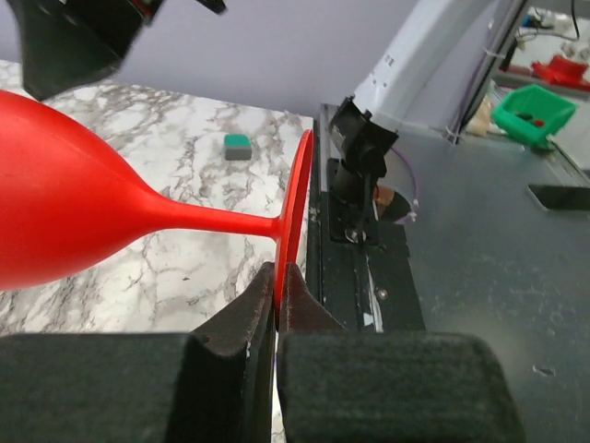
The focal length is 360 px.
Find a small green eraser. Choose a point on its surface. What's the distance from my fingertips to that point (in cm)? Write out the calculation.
Where the fingertips would meet: at (281, 271), depth ≈ 14.9 cm
Small green eraser: at (236, 143), depth ≈ 60.2 cm
Forward = object depth - fingertip depth = 60.2 - 14.9 = 45.3 cm
Right of the fingertips ≈ -9.6 cm
Down from the fingertips ≈ -15.6 cm
Total distance = √(forward² + right² + down²) = √(45.3² + (-9.6)² + (-15.6)²) = 48.9 cm
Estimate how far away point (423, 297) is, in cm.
45.8
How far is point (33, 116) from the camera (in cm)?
12.0
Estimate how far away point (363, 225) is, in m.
0.520
